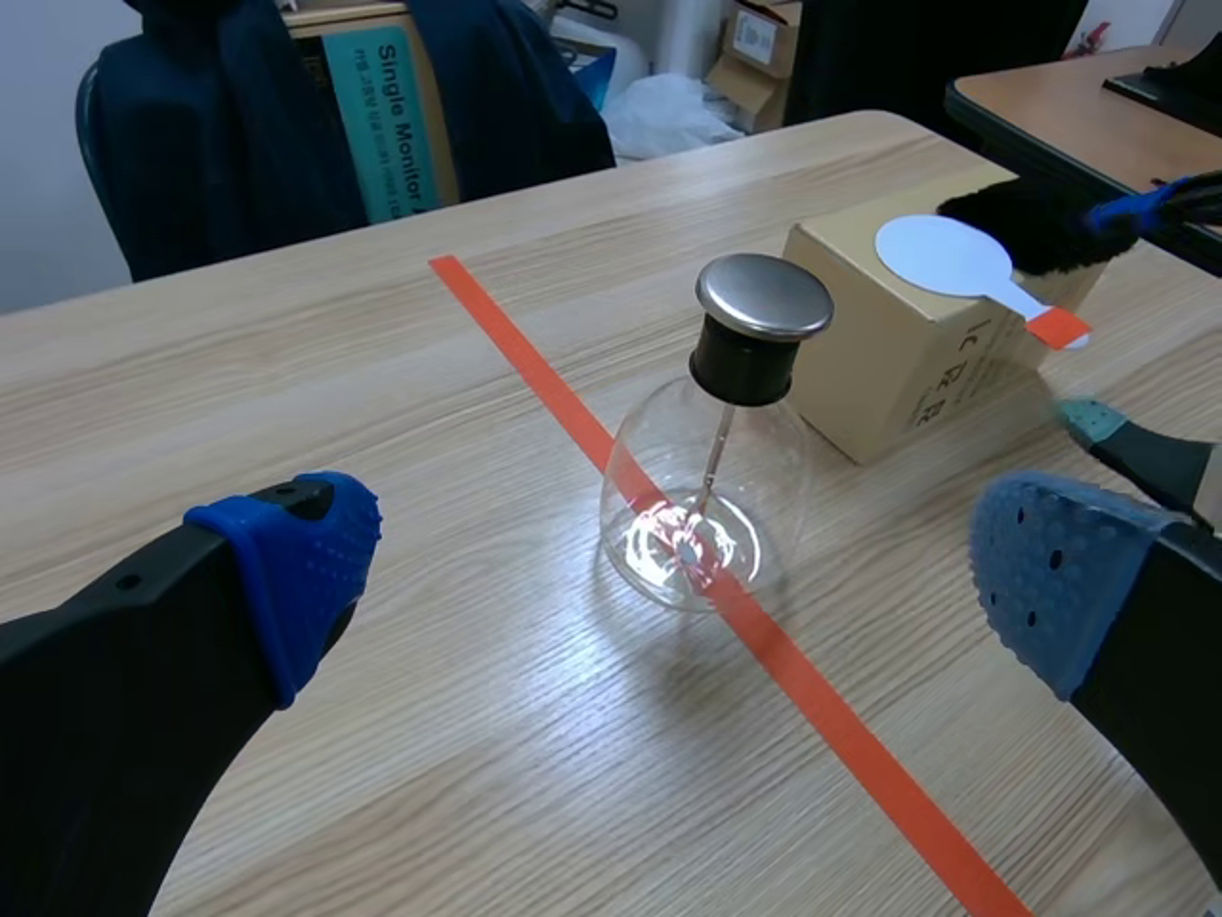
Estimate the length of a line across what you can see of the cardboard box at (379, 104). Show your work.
True size ≈ 8.0 cm
Opposite edges: (339, 121), (434, 81)
Apparent size = √((434 − 339)² + (121 − 81)²) = 103 px
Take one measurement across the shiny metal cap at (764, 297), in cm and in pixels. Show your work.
True size ≈ 4.8 cm
Opposite edges: (699, 275), (829, 319)
Apparent size = √((829 − 699)² + (319 − 275)²) = 137 px
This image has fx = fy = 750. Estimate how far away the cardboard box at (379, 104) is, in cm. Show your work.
Depth = focal length × true size / apparent size = 750 × 8.0 / 103 = 58.3 cm
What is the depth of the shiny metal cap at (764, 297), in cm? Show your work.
Depth = focal length × true size / apparent size = 750 × 4.8 / 137 = 26.3 cm
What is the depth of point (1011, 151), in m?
0.768
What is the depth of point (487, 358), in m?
0.463
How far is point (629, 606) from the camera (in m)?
0.353
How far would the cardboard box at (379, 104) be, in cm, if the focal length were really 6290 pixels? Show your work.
Depth = focal length × true size / apparent size = 6290 × 8.0 / 103 = 488.5 cm
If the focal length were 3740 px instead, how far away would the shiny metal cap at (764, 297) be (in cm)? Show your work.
Depth = focal length × true size / apparent size = 3740 × 4.8 / 137 = 131.0 cm
